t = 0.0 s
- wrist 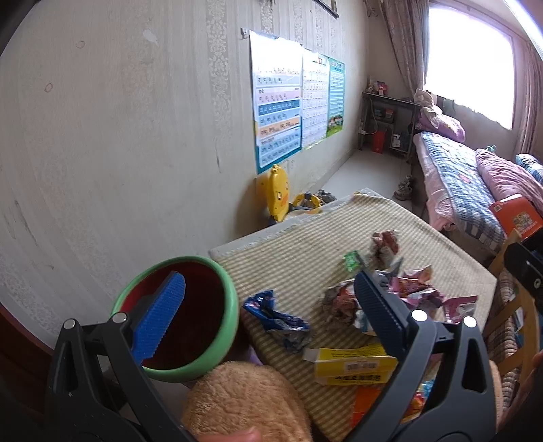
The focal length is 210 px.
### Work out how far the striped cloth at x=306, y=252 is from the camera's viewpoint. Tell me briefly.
Approximately 43.5 cm.

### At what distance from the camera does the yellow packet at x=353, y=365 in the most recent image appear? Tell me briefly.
19.2 cm, roughly.

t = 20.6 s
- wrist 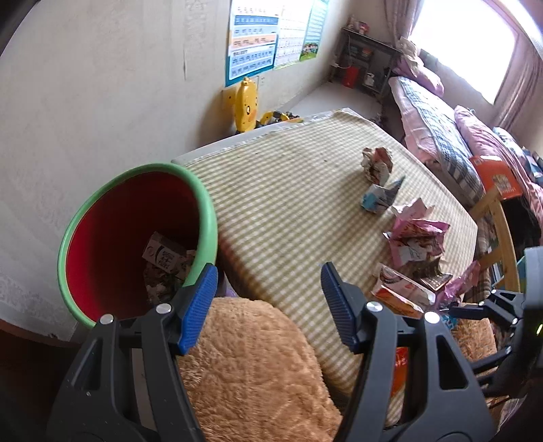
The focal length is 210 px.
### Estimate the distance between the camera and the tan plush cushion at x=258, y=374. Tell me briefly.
Close to 12.7 cm.

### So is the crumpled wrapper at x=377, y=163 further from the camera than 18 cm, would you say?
Yes.

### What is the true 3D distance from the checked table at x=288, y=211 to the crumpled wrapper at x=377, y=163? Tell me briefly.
19.7 cm or so.

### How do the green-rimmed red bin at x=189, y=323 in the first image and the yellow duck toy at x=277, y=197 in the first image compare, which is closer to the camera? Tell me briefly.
The green-rimmed red bin, by the look of it.

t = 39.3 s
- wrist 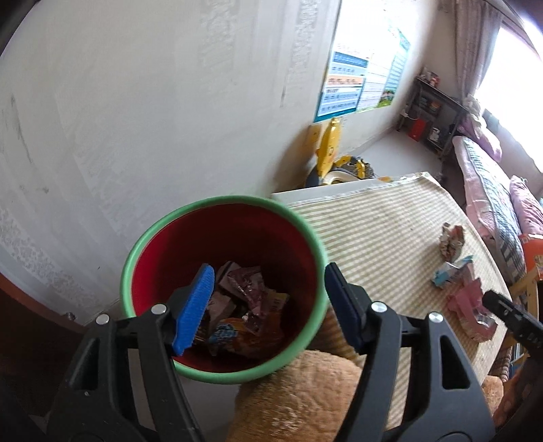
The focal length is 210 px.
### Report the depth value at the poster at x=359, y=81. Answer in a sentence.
I'd say 75.2 cm.

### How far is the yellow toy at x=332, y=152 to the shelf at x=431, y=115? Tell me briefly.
Roughly 214.4 cm in a straight line.

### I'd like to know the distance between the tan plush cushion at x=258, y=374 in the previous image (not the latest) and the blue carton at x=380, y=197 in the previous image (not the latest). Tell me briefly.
About 28.9 cm apart.

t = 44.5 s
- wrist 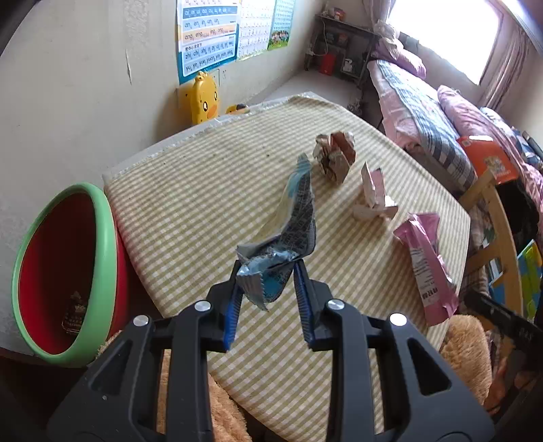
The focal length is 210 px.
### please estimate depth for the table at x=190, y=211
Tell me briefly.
About 24.5 cm from the camera.

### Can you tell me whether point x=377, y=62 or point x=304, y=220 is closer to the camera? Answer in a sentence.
Point x=304, y=220 is closest.

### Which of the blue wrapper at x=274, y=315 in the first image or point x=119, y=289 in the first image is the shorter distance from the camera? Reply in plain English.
Going with the blue wrapper at x=274, y=315 in the first image.

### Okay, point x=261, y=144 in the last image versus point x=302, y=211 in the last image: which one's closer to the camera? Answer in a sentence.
Point x=302, y=211 in the last image is nearer.

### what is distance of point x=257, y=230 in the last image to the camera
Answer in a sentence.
It's roughly 24.3 cm from the lens.

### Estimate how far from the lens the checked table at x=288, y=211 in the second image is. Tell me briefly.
Roughly 30.1 cm.

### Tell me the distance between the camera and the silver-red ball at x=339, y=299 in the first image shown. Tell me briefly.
27.0 cm or so.

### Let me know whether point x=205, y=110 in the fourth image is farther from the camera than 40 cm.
Yes.

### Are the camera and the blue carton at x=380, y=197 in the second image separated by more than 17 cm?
Yes.

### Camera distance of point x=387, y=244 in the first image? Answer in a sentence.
The camera is 37.9 cm from point x=387, y=244 in the first image.

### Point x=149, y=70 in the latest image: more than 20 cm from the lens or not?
Yes.

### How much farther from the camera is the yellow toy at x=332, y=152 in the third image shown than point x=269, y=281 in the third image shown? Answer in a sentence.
My estimate is 40.5 cm.

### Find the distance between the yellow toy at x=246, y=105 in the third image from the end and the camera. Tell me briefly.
69.7 cm, roughly.

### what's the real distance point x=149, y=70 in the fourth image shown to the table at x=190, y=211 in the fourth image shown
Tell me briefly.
Roughly 50.6 cm.

